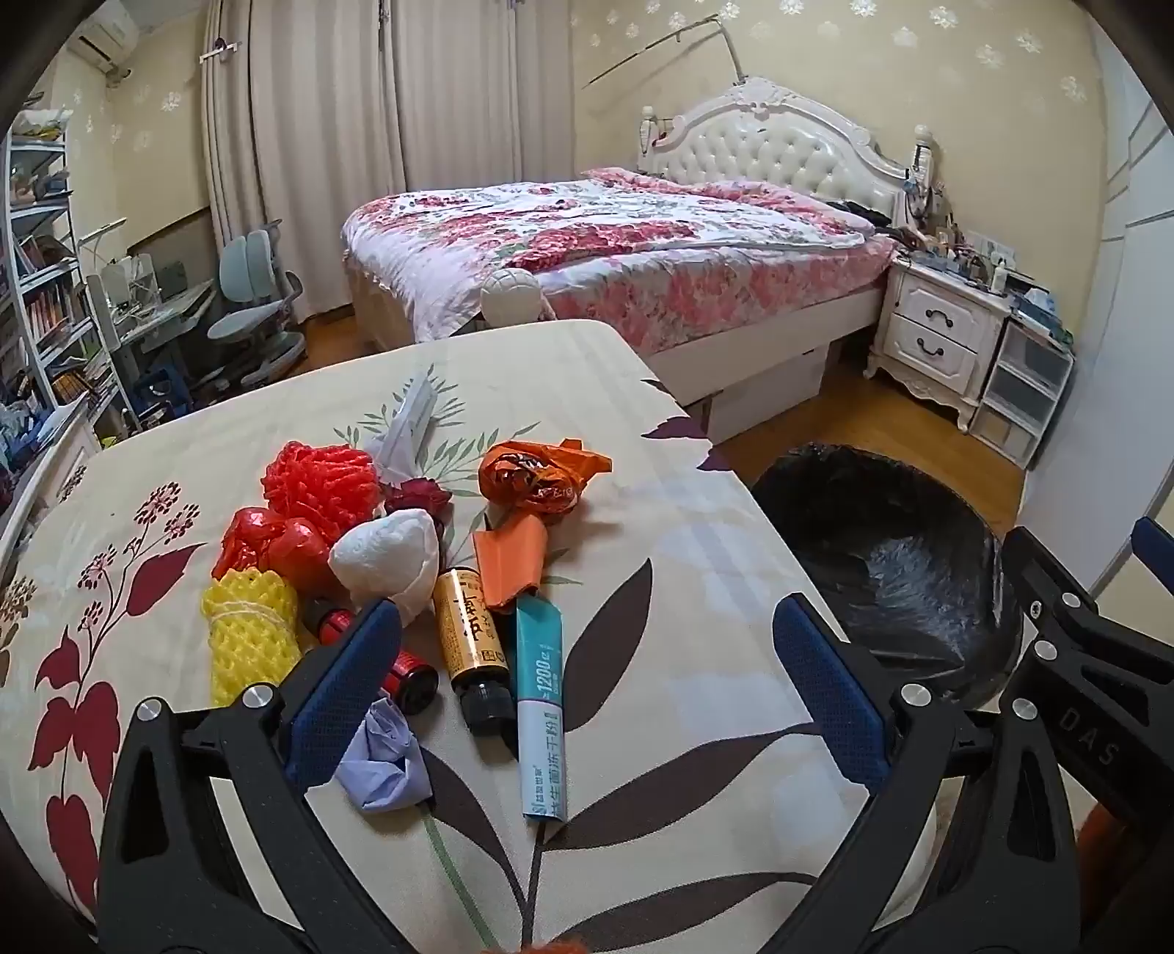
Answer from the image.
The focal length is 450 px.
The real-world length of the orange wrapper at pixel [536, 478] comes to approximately 0.06 m.
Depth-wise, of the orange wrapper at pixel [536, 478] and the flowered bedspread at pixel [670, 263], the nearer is the orange wrapper.
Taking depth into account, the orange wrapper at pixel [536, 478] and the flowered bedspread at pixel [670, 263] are 0.73 m apart.
